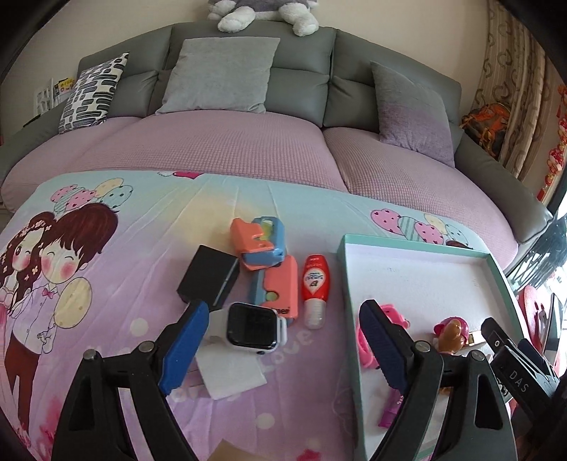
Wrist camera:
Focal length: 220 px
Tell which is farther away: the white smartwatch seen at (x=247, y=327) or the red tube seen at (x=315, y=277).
the red tube
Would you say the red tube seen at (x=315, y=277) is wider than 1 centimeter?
yes
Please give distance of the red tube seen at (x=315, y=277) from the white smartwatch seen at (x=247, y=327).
around 0.087 meters
